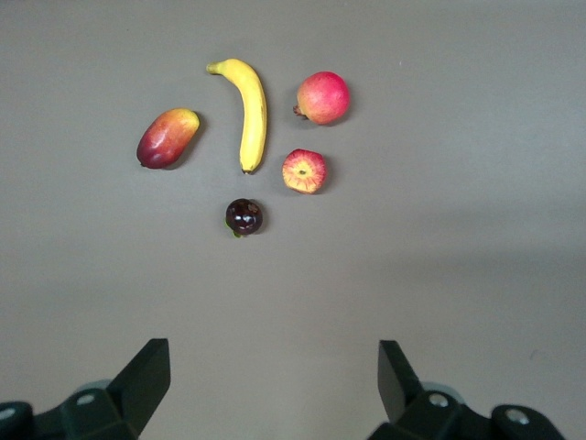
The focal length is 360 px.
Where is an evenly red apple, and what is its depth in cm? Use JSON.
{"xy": [304, 165], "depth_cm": 53.8}
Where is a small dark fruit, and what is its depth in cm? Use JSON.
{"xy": [243, 213], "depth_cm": 56.8}
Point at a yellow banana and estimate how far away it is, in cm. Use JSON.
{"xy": [233, 69], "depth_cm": 56.4}
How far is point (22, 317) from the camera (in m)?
0.694
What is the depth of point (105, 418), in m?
0.092
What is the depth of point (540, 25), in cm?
53.2
